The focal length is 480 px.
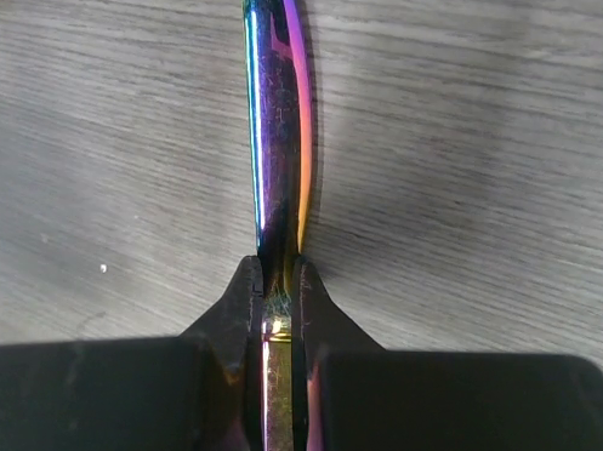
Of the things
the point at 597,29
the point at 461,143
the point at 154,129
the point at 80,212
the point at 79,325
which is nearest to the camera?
the point at 597,29

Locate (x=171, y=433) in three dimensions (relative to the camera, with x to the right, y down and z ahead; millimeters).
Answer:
(-11, 18, 42)

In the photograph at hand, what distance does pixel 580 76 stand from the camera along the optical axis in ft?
0.328

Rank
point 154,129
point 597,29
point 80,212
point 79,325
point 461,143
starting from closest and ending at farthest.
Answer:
point 597,29
point 461,143
point 154,129
point 80,212
point 79,325

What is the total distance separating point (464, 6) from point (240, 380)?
3.54 inches

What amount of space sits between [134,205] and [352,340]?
0.116 m

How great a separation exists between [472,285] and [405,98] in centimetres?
5.4

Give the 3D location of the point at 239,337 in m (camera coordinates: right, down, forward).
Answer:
(-0.011, 0.020, 0.086)

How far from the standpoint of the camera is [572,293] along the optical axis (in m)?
0.121

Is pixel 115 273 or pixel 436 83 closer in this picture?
pixel 436 83

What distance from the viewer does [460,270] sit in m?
0.131

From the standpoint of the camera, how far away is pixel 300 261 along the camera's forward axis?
5.59 inches

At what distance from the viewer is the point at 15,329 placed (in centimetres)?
25.1

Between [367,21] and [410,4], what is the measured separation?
0.036ft

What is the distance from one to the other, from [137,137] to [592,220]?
0.135 m

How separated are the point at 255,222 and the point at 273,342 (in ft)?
0.119

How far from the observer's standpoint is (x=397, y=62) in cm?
11.4

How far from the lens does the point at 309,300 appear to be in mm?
108

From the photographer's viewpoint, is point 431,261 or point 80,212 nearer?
point 431,261

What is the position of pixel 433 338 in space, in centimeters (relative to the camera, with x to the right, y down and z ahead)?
(4.0, 3.4, 14.4)

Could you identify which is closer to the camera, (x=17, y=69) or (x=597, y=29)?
(x=597, y=29)

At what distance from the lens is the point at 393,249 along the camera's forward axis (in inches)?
5.37

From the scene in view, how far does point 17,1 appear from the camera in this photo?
15.5 cm
